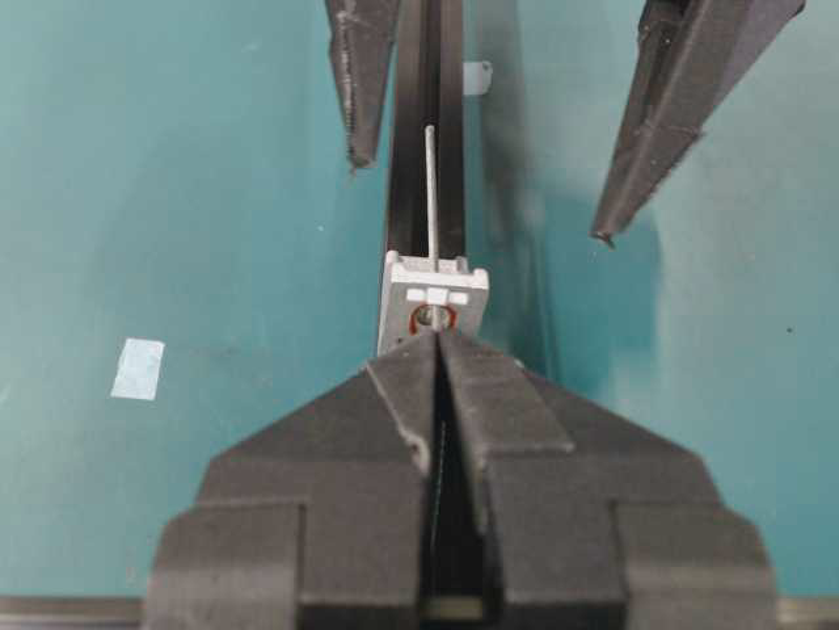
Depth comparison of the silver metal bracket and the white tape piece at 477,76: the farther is the white tape piece.
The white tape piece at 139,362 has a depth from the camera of 22.1 cm.
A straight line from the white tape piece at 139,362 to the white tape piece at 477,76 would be 15.9 cm long.
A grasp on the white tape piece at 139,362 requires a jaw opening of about 1.1 cm.
